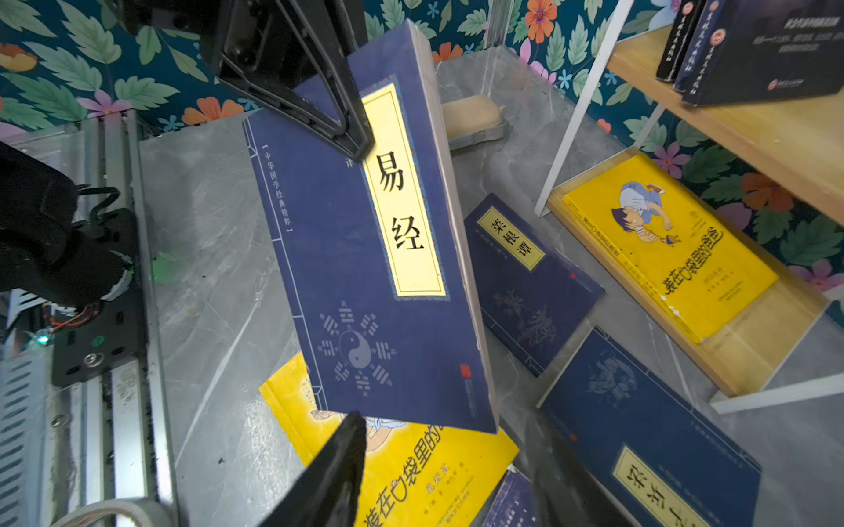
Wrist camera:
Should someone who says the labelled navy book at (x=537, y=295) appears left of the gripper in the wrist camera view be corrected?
Yes.
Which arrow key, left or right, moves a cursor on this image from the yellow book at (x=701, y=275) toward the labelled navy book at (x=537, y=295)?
Left.
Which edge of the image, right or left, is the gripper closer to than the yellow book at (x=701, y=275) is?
Left.
